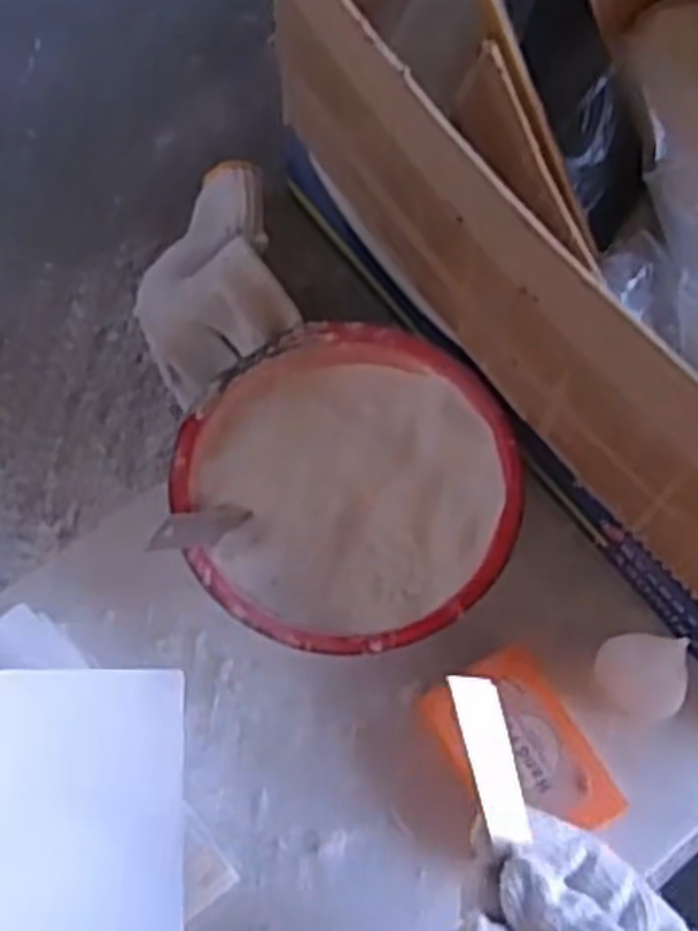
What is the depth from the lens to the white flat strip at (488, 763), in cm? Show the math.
Edge pixels: (468, 675), (514, 847)
Physical span across the view ≈ 6.4 cm
Span in pixels = sqrt((514 - 468)^2 + (847 - 675)^2) = 178 px
Focal length ≈ 1030 px
Depth = focal length * physical span / span in pixels = 1030 * 6.4 / 178 = 37.0 cm
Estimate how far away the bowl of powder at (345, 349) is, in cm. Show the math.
Edge pixels: (167, 488), (524, 488)
Physical span across the view ≈ 18.3 cm
Span in pixels = 524 - 167 = 357 px
Depth = focal length * physical span / span in pixels = 1030 * 18.3 / 357 = 52.8 cm
